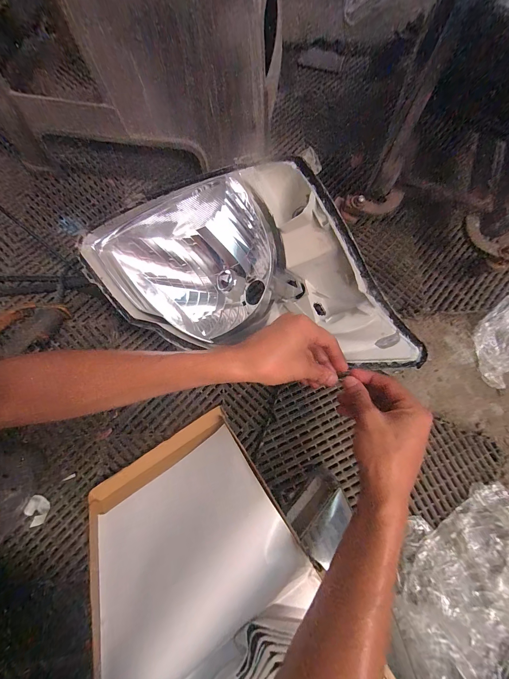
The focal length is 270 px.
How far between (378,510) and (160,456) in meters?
0.327

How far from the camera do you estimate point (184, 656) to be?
25.0cm

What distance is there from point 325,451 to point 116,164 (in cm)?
66.9

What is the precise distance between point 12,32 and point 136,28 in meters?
0.193

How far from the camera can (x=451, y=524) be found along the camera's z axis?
1.340ft

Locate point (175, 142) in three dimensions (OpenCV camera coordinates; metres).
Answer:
(-0.138, -0.343, 0.463)

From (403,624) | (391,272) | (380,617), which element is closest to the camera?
(380,617)

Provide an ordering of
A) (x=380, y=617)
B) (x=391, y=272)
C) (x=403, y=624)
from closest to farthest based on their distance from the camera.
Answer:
1. (x=380, y=617)
2. (x=403, y=624)
3. (x=391, y=272)

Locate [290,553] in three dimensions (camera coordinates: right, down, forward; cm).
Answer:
(3.9, 23.0, 28.5)

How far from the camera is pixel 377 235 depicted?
54.4 cm

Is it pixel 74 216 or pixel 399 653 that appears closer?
pixel 399 653

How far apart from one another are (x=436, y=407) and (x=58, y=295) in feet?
2.363

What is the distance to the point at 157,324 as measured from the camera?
39.3cm

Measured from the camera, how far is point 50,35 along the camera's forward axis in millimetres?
388

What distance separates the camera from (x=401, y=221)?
553 mm

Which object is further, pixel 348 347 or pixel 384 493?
pixel 348 347

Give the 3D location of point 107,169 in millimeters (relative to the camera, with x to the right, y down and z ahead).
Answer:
(-301, -348, 544)

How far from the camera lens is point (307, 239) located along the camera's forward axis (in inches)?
13.83

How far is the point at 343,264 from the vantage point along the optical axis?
0.356m

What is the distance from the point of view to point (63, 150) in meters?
0.510

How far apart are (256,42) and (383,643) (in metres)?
0.686

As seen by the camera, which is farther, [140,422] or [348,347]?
[140,422]

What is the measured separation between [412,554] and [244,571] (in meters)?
0.288
